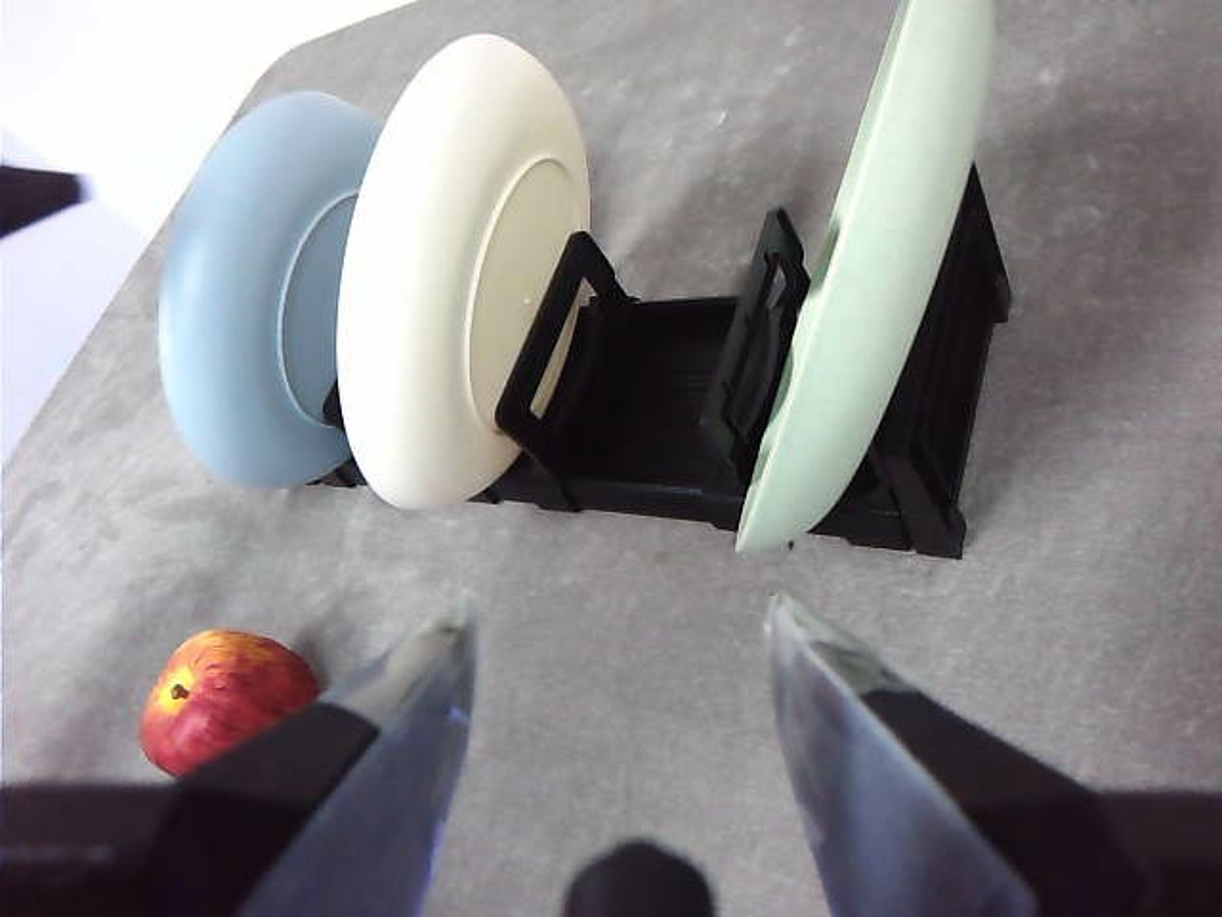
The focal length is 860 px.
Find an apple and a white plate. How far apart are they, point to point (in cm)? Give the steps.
Apple: at (226, 686), depth ~ 39.1 cm
White plate: at (472, 201), depth ~ 29.9 cm
Gap across the image ~ 23.1 cm
Depth gap = 39.1 - 29.9 = 9.2 cm
Straight-line distance = sqrt(gap across the image**2 + depth gap**2) = sqrt(23.1**2 + 9.2**2) = 24.9 cm
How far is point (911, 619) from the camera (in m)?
0.31
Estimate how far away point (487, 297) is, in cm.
32.4
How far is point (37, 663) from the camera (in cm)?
58.9
